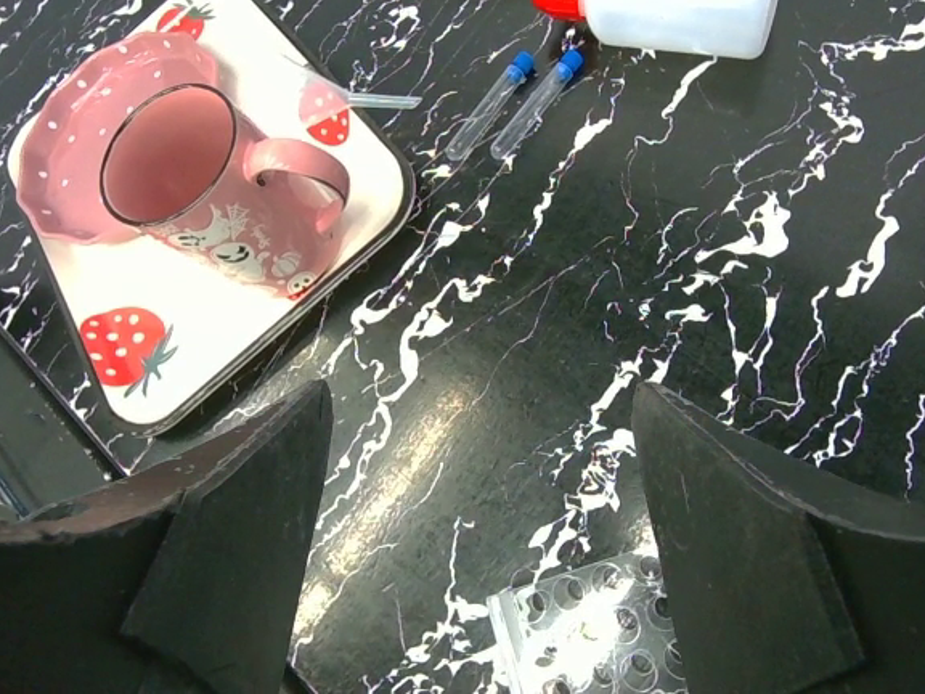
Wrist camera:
Q: From the camera's view, to which side is the gripper displaced from the pink cup, right or left? Answer in JSON.
A: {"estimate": "right"}
Q: For someone standing in front of the camera and facing it, is the pink cup to their right or left? Answer in JSON.
A: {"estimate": "right"}
Q: Would the tray at pixel column 140, row 285 get closer to the centre if the camera's view shifted right? Answer in JSON.
A: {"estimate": "no"}
